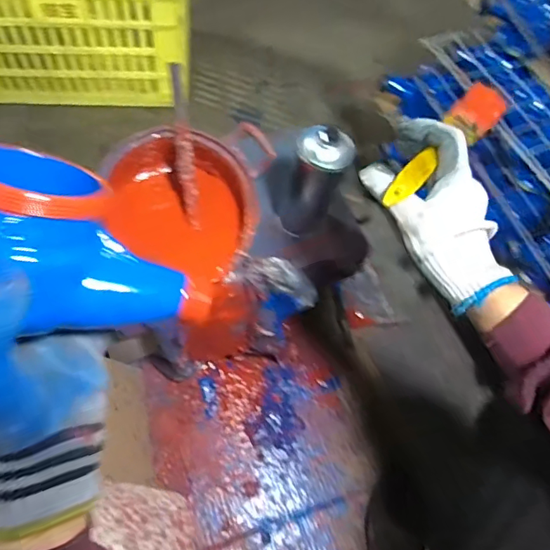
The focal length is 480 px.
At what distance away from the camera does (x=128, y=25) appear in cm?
96.6

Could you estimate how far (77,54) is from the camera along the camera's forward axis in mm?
1021

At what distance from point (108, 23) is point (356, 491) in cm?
100.7

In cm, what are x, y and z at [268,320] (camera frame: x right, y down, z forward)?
(-1.3, 6.5, 69.9)

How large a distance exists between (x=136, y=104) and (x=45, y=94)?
0.222m

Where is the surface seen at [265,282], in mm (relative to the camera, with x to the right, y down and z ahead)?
(-15, 10, 644)

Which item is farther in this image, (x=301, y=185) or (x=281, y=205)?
(x=281, y=205)

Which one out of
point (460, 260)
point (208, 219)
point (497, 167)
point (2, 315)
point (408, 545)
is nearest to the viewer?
point (2, 315)

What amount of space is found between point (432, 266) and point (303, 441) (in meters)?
0.500

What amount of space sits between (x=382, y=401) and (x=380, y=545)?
240 millimetres

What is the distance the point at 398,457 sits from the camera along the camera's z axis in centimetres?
84.7

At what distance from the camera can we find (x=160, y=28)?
3.283ft

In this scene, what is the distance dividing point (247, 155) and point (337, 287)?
15.90 inches

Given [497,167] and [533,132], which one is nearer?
[533,132]

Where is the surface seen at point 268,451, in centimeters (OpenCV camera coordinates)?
(-1.5, 28.9, 79.9)

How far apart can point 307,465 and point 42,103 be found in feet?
3.363

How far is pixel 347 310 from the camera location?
0.938m

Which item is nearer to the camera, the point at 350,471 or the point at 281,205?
the point at 281,205

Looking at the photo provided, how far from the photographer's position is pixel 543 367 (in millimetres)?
369

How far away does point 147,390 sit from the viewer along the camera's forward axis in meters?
0.808

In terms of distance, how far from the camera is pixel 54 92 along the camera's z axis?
110.4 cm

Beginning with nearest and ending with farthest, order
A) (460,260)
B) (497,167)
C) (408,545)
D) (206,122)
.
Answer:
(460,260), (408,545), (497,167), (206,122)

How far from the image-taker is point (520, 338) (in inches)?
15.11
